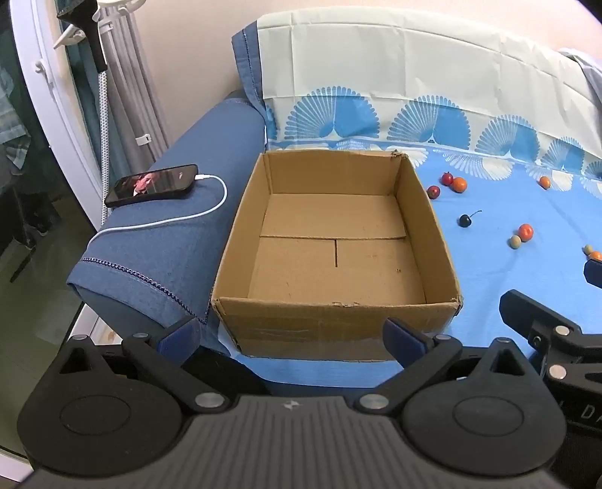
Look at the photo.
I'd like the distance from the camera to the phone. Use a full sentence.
The range from the camera to the phone is 40.0 centimeters.
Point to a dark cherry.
(465, 221)
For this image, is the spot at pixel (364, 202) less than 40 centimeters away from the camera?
no
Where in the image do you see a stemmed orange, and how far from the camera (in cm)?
I don't see a stemmed orange.
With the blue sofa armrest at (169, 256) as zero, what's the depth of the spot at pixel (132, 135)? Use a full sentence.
The depth of the spot at pixel (132, 135) minus the depth of the blue sofa armrest at (169, 256) comes out to 40.8 centimeters.
